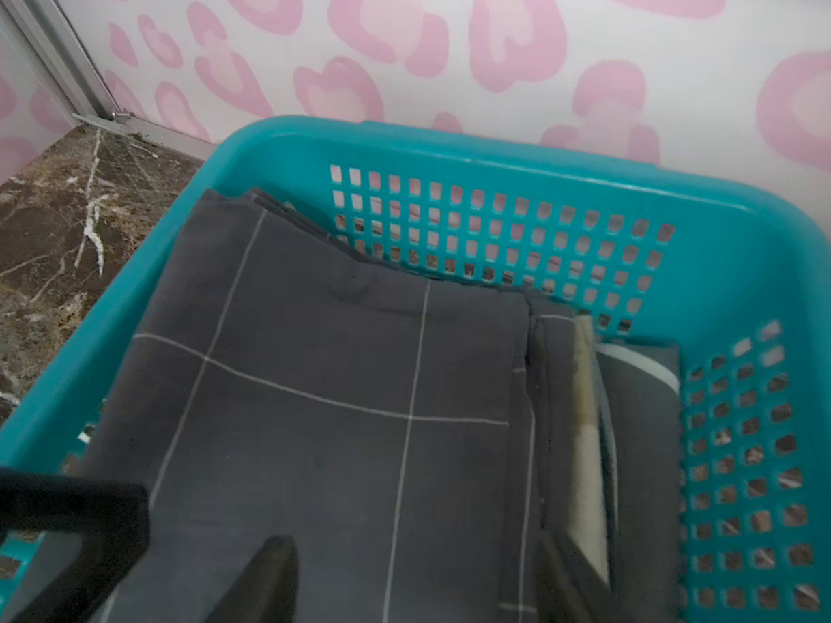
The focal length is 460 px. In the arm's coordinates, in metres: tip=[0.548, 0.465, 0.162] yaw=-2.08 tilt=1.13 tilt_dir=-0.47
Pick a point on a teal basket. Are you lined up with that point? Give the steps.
Teal basket: pixel (689, 261)
Where the gripper would land if lowered straight down: (425, 610)
Error right in the image ≈ 0.121 m
Error up in the image ≈ 0.124 m
Image right, in the arm's axes = (cos(yaw), sin(yaw)) = (cos(-2.08), sin(-2.08)) = (-0.487, -0.873)
Image up, in the arm's axes = (-sin(yaw), cos(yaw)) = (0.873, -0.487)
Move = error right · image right + error up · image up = 0.121 · (-0.487, -0.873) + 0.124 · (0.873, -0.487) = (0.049, -0.166) m
Goal = tip + move = (0.548, 0.465) + (0.049, -0.166) = (0.597, 0.299) m
Distance to move = √(0.049² + (-0.166)²) = 0.173 m
Lined up (within 0.02 m)? 0.173 ≥ 0.02, so no
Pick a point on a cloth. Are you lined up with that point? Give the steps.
Cloth: pixel (339, 403)
Where the gripper would land if lowered straight down: (425, 610)
Error right in the image ≈ -0.033 m
Error up in the image ≈ 0.065 m
Image right, in the arm's axes = (cos(yaw), sin(yaw)) = (cos(-2.08), sin(-2.08)) = (-0.487, -0.873)
Image up, in the arm's axes = (-sin(yaw), cos(yaw)) = (0.873, -0.487)
Move = error right · image right + error up · image up = -0.033 · (-0.487, -0.873) + 0.065 · (0.873, -0.487) = (0.073, -0.003) m
Goal = tip + move = (0.548, 0.465) + (0.073, -0.003) = (0.621, 0.462) m
Distance to move = √(0.073² + (-0.003)²) = 0.073 m
Lined up (within 0.02 m)? 0.073 ≥ 0.02, so no
